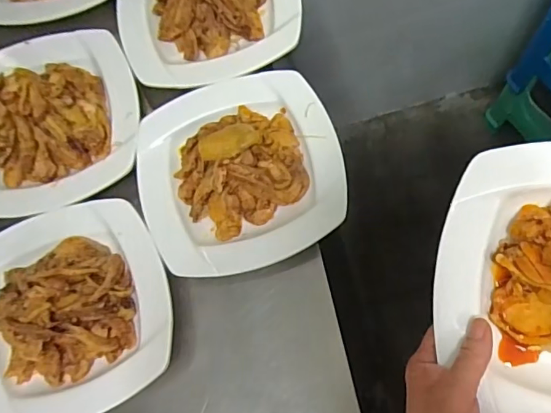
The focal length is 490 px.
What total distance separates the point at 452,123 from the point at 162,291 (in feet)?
3.25

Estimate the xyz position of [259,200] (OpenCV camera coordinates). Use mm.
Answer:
(-12, -5, 500)

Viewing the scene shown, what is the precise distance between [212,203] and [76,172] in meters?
0.15

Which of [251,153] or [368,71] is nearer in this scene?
[251,153]

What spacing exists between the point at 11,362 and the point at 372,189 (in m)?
0.90

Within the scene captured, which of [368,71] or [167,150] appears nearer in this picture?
[167,150]

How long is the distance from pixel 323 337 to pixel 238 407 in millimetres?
101

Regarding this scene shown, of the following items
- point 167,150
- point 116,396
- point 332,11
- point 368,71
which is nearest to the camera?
point 116,396

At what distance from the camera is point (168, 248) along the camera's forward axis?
0.50 m

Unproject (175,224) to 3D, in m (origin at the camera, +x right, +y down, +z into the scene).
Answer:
(-0.093, 0.018, 0.510)

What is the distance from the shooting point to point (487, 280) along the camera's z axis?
1.068ft

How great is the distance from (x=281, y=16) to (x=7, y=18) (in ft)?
0.98

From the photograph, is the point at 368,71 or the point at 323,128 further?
the point at 368,71

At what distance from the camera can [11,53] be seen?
59.2 centimetres

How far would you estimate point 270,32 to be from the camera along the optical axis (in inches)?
22.24

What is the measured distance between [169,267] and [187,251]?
2.2 centimetres

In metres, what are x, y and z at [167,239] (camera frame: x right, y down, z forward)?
(-0.099, 0.033, 0.506)

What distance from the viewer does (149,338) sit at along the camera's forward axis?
482 millimetres

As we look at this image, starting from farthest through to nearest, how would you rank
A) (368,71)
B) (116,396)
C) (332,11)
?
1. (368,71)
2. (332,11)
3. (116,396)

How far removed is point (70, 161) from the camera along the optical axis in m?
0.55

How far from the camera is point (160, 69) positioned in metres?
0.56

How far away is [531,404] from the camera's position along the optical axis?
0.30 metres

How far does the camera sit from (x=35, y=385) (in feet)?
1.64
